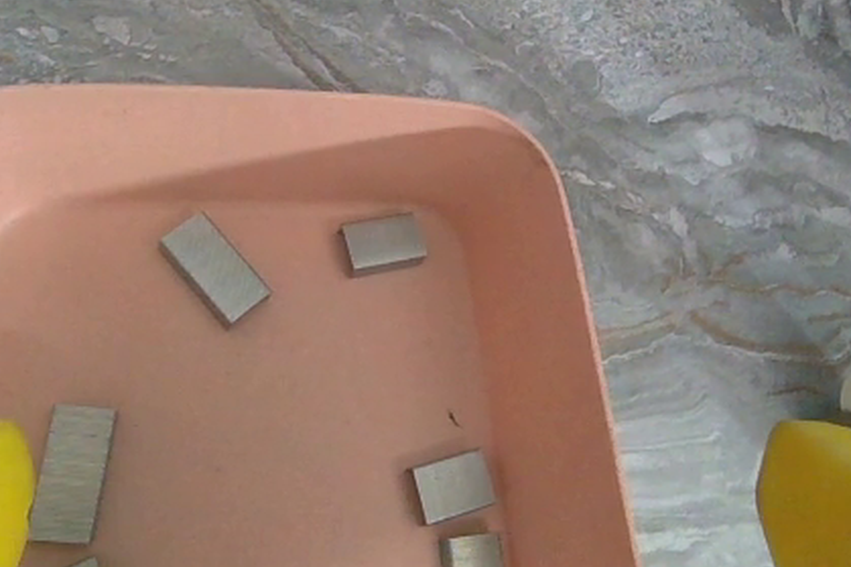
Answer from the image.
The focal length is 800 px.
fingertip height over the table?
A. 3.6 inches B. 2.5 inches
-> A. 3.6 inches
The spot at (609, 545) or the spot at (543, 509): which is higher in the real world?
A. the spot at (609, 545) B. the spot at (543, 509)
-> A. the spot at (609, 545)
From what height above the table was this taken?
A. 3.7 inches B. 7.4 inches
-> B. 7.4 inches
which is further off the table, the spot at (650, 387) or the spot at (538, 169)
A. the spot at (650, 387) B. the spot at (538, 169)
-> B. the spot at (538, 169)
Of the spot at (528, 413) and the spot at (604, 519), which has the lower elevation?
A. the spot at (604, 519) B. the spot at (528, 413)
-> B. the spot at (528, 413)
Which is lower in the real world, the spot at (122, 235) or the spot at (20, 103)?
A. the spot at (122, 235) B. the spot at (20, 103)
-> A. the spot at (122, 235)
